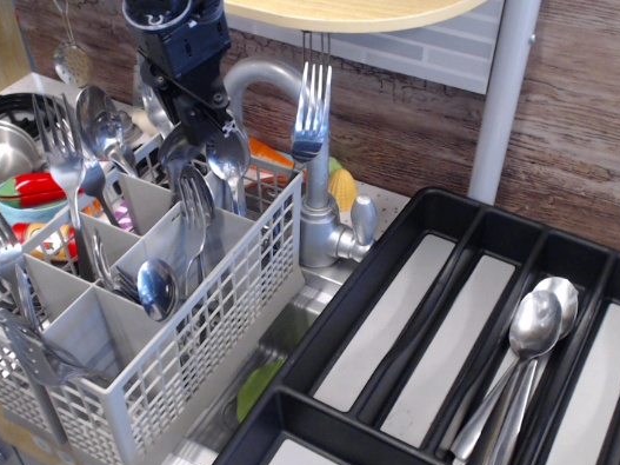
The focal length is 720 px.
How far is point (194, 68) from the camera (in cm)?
45.9
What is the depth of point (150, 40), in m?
0.444
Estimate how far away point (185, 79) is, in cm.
45.5
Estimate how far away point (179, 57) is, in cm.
44.3
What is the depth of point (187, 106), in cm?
46.4
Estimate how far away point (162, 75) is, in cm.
46.1
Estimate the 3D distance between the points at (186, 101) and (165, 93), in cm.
4.0
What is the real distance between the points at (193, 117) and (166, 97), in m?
0.042
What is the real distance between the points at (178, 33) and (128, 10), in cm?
3.1
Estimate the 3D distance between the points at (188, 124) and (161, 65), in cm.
4.2
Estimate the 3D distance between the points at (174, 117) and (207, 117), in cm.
6.1
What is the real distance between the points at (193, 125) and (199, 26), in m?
0.067
